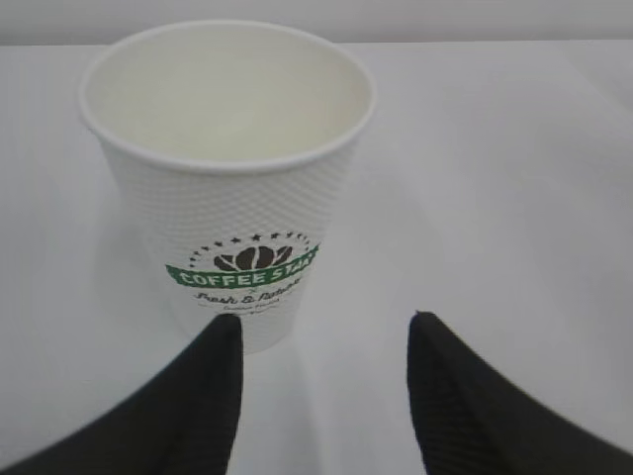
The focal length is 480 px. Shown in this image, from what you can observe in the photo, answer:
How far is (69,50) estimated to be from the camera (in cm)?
41.1

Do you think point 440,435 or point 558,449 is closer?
point 558,449

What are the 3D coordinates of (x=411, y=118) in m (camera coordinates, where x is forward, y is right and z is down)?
(0.392, 0.074, -0.085)

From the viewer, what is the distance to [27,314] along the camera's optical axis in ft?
0.786

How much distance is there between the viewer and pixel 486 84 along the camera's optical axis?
17.32 inches

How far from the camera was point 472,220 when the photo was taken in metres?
0.317

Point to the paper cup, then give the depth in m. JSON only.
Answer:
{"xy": [228, 178], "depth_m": 0.134}

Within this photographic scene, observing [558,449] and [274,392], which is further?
[274,392]

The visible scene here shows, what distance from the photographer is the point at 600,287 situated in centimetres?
28.8

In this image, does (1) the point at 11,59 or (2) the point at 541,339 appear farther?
(1) the point at 11,59

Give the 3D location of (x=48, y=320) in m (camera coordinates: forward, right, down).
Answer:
(0.239, -0.132, 0.047)

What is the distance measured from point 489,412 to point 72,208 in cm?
27.9

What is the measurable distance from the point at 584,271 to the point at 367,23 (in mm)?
323

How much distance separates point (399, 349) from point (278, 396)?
2.57 inches

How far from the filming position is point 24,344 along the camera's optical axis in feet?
0.749

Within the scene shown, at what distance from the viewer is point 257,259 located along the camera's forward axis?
170mm

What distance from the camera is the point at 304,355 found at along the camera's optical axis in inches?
9.41

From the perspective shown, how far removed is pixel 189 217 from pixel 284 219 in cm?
3.0
